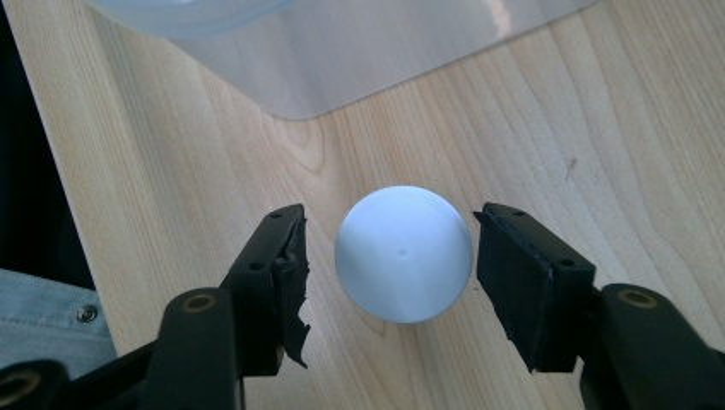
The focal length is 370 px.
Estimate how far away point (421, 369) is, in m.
0.158
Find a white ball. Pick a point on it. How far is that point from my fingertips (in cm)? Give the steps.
Where the fingertips would meet: at (391, 226), depth ≈ 11.2 cm
White ball: at (404, 250), depth ≈ 10.8 cm
Forward = object depth − fingertip depth = 10.8 − 11.2 = -0.4 cm
Right of the fingertips ≈ 0.4 cm
Down from the fingertips ≈ 0.7 cm
Straight-line distance = √(forward² + right² + down²) = √((-0.4)² + 0.4² + 0.7²) = 0.9 cm
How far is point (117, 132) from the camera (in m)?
0.175
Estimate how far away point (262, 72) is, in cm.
11.4
